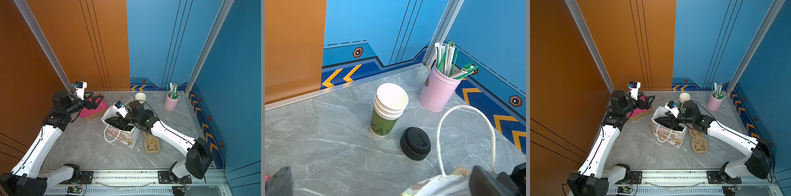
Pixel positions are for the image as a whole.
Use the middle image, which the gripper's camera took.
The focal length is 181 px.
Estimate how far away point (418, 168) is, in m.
0.511
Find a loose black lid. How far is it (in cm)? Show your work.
Location: (415, 144)
Edge pixels: (407, 156), (423, 130)
Apparent size = √((423 - 407)² + (156 - 130)²) = 31 px
Real size ≈ 8.7 cm
Depth = focal length × real size / apparent size = 181 × 8.7 / 31 = 50.8 cm
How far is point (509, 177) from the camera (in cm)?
19.5
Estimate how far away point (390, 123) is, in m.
0.502
